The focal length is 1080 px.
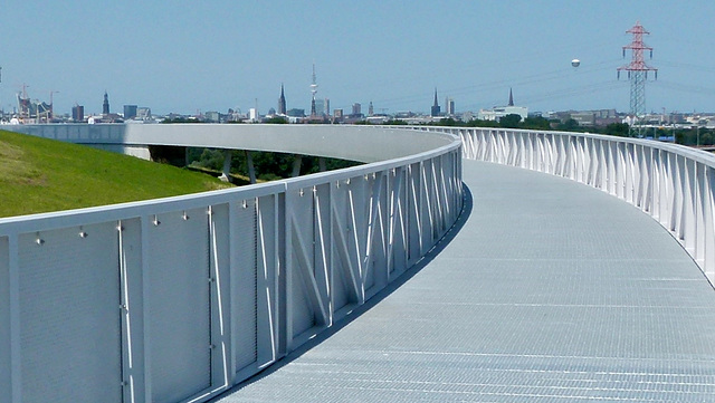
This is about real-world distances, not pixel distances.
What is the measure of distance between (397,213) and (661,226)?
18.3 feet

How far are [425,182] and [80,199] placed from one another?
72.8ft

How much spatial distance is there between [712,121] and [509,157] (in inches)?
255

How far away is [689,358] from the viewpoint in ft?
24.4

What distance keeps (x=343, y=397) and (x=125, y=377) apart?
4.83ft

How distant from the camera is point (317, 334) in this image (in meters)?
8.39

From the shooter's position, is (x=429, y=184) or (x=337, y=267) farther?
(x=429, y=184)

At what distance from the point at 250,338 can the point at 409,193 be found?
519 centimetres

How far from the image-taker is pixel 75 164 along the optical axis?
4066 cm

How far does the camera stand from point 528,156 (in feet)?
103

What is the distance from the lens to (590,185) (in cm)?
2331

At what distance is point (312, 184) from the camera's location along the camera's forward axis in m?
8.15

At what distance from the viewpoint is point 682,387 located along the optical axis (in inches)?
265

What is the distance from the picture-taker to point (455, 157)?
17.7m

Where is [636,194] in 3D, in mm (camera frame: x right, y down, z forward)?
(4726, -114, 18391)

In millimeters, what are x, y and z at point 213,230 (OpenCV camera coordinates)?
(-867, 176, 6555)

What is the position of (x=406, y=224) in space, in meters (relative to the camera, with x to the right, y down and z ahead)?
(0.53, 0.25, 11.77)

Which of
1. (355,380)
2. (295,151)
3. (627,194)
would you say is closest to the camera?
(355,380)

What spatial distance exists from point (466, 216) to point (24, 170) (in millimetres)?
21634

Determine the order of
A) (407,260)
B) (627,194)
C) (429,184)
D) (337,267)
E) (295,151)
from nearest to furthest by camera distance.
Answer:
1. (337,267)
2. (407,260)
3. (429,184)
4. (627,194)
5. (295,151)

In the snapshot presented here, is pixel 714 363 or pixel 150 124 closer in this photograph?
pixel 714 363

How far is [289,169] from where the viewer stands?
63.9m

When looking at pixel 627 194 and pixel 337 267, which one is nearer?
pixel 337 267
